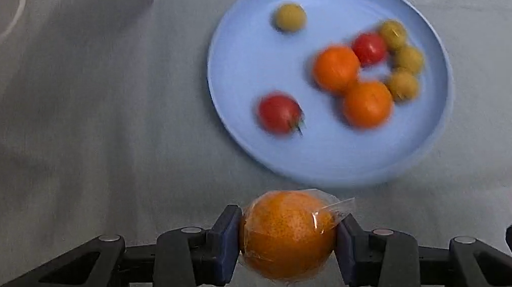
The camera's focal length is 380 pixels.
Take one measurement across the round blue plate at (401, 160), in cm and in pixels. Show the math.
Real size ≈ 19.2 cm
Edges: (210, 41), (445, 117)
Apparent size = √((445 - 210)² + (117 - 41)²) = 247 px
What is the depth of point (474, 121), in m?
0.291
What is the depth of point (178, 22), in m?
0.331
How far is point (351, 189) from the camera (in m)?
0.268
